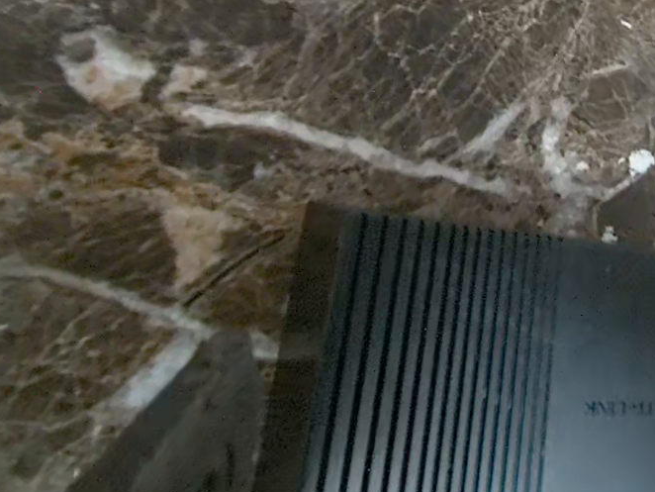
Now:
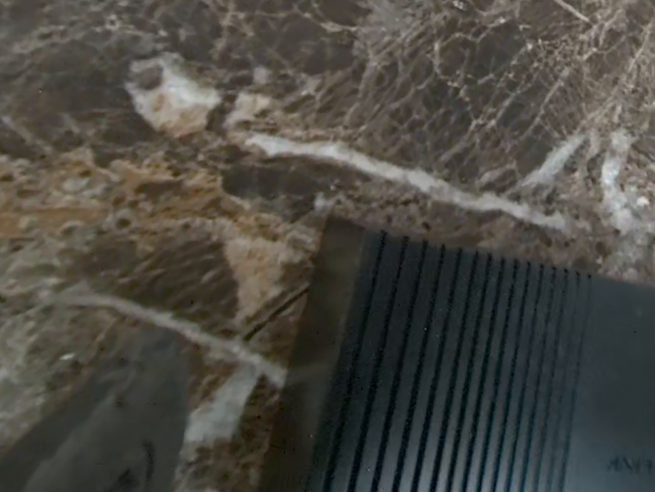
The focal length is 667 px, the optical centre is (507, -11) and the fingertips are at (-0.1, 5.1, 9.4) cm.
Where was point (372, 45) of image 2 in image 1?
[311, 16]
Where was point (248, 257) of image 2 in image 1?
[187, 226]
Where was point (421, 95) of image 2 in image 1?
[362, 66]
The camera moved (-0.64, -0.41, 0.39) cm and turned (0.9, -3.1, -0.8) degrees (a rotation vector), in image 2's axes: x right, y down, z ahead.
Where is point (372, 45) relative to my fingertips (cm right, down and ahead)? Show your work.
Same point in image 1: (311, 16)
Lens distortion: small
With the camera's turn undone = (311, 16) rotated by (-0.9, 3.1, 0.8) degrees = (349, 24)
Parallax in x = 349 - 372 = -23 px
Pixels from centre = 349 - 507 = -158 px
Depth = (focal length * move right - pixels from centre * move ahead) / parallax = (667 * (-0.64) - (-158) * 0.39) / (-23) = (-426.88 - (-61.62)) / (-23) = -365.26 / (-23) = 15.9 cm
Right of the camera = (x - centre x) * depth / focal length = (372 - 507) * 15.9 / 667 = -3.2 cm
Down from the camera = (y - centre y) * depth / focal length = (45 - (-11)) * 15.9 / 667 = 1.3 cm
From the fingertips = (right, down, depth) - fingertips = (-3.2, 1.3, 15.9) - (-0.1, 5.1, 9.4) = (-3.1, -3.8, 6.5) cm
Would closing now pinch that exact spot? no
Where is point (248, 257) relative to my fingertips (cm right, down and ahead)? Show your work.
Same point in image 1: (187, 226)
Lens distortion: small
With the camera's turn undone = (187, 226) rotated by (-0.9, 3.1, 0.8) degrees = (225, 228)
Parallax in y = 228 - 257 = -29 px
Pixels from centre = 228 - (-11) = 239 px
Depth = (focal length * move down - pixels from centre * move ahead) / parallax = (667 * (-0.41) - 239 * 0.39) / (-29) = (-273.47 - 93.21) / (-29) = -366.68 / (-29) = 12.6 cm
Right of the camera: about -4.9 cm
Down from the camera: about 4.7 cm
From the fingertips = (right, down, depth) - fingertips = (-4.9, 4.7, 12.6) - (-0.1, 5.1, 9.4) = (-4.8, -0.4, 3.2) cm
Would closing now pinch that exact spot? no
